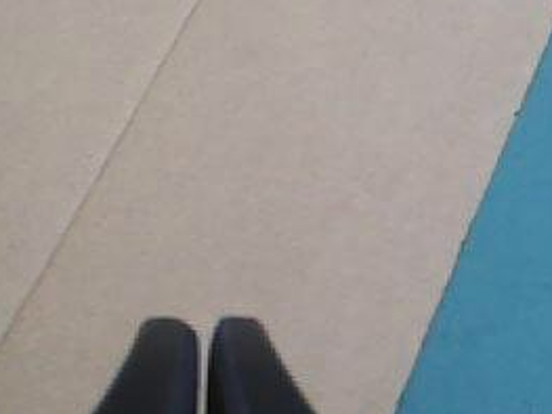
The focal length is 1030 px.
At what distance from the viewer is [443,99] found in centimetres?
30.4

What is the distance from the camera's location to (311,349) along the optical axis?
0.28m

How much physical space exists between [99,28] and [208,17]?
0.108 feet

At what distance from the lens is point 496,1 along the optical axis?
0.32 m

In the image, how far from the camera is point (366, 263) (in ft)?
0.93

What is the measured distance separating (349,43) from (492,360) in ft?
0.32

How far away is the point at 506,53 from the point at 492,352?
3.51 inches

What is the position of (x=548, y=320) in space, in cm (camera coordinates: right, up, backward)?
(7.1, -2.9, -28.3)

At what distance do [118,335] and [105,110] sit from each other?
0.07 meters

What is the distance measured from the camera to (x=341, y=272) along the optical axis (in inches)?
11.14

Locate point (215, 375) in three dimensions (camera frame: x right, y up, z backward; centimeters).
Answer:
(-0.6, -1.7, -10.5)

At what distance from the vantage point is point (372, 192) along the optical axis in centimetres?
29.2

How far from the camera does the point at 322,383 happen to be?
0.894ft

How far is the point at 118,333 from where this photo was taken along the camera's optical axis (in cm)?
27.3

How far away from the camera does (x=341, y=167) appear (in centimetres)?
29.4

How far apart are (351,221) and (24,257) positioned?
90 millimetres

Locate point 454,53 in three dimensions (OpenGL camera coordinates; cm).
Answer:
(5.3, 4.6, -31.0)

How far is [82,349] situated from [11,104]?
0.07m
